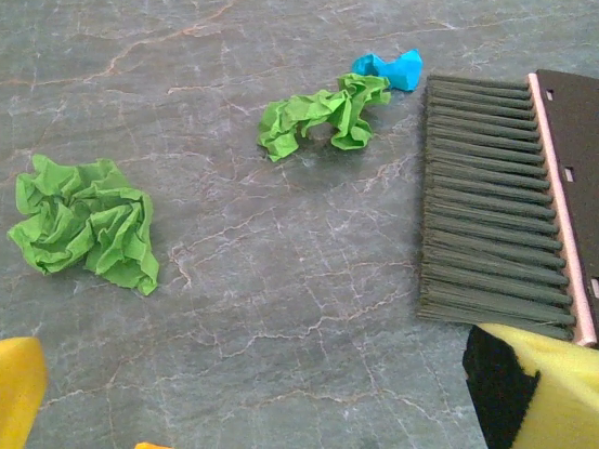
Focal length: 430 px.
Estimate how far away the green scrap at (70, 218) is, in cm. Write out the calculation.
Real size ~ 5.5 cm
Endpoints: (19, 211), (149, 230)
Apparent size = sqrt((149 - 19)**2 + (230 - 211)**2) = 131 px
Distance = focal length * real size / apparent size = 430 * 5.5 / 131 = 18.1 cm
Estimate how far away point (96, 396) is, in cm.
15.6
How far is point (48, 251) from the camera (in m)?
0.176
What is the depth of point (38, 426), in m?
0.150
